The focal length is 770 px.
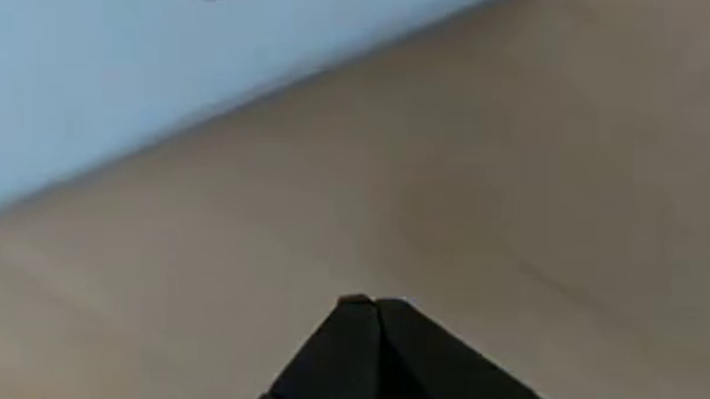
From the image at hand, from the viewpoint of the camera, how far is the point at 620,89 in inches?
4.13

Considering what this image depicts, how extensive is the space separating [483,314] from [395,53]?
4.2cm

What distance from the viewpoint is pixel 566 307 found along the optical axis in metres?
0.12

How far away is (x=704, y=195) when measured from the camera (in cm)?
10.7

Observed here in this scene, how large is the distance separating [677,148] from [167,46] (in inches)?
2.73

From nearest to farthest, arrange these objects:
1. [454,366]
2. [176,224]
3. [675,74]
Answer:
[454,366]
[675,74]
[176,224]

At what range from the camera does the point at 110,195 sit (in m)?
0.13

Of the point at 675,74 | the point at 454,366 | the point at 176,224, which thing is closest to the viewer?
the point at 454,366

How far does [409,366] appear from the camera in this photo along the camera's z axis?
82 mm

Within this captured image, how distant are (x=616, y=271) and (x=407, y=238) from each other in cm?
3.0

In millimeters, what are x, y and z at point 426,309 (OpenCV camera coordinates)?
(11, 17, 122)

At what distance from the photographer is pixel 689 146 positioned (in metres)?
0.10

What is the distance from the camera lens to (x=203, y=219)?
0.13 meters

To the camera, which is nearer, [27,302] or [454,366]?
[454,366]

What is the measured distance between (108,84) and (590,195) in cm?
6.9

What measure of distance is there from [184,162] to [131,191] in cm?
1.1

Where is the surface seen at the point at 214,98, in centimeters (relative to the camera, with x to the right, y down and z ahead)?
(-1.9, -1.4, 10.4)

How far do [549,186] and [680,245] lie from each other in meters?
0.02

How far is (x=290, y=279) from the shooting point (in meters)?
0.13

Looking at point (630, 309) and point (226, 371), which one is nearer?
point (630, 309)

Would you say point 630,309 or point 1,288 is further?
point 1,288

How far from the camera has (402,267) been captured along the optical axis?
0.12 m

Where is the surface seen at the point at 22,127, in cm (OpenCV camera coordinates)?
(-4.9, -1.1, 11.0)
